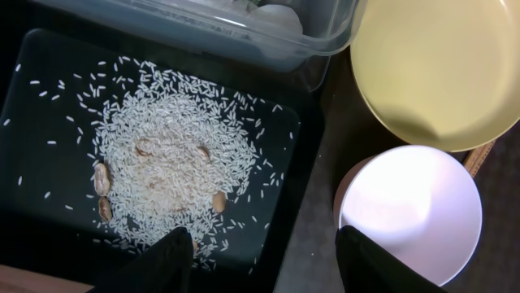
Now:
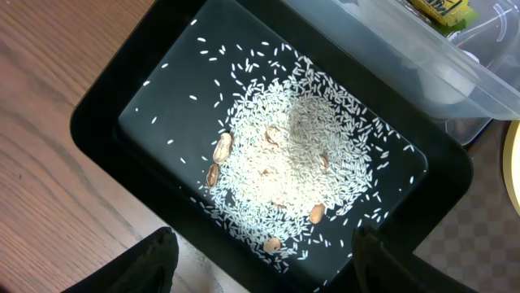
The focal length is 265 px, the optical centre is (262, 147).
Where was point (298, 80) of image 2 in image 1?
[149, 86]
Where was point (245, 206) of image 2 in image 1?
[150, 224]
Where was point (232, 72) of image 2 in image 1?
[81, 102]
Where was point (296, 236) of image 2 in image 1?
[210, 230]
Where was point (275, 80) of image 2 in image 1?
[127, 94]
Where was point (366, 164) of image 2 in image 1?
[245, 138]
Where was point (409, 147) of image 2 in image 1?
[277, 107]
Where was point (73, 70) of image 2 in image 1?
out of view
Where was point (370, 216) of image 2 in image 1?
[269, 184]
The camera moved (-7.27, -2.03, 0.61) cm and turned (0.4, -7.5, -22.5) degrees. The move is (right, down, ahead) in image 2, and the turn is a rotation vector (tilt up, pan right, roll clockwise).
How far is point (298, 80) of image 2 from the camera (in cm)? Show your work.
In image 1: (149, 86)
Lens distortion: small
Without the rotation = (149, 86) rotated by (-0.4, 7.5, 22.5) degrees = (217, 60)
Parallax in x = 217 - 298 = -81 px
Pixels from centre = 217 - 262 = -45 px
Depth = (focal length * move right - pixels from centre * move ahead) / parallax = (265 * (-7.27) - (-45) * 0.61) / (-81) = (-1926.55 - (-27.45)) / (-81) = -1899.1 / (-81) = 23.4 cm
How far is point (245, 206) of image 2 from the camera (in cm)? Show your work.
In image 1: (150, 224)
Lens distortion: small
Without the rotation = (150, 224) rotated by (-0.4, 7.5, 22.5) degrees = (168, 182)
Parallax in x = 168 - 245 = -77 px
Pixels from centre = 168 - 262 = -94 px
Depth = (focal length * move right - pixels from centre * move ahead) / parallax = (265 * (-7.27) - (-94) * 0.61) / (-77) = (-1926.55 - (-57.34)) / (-77) = -1869.21 / (-77) = 24.3 cm
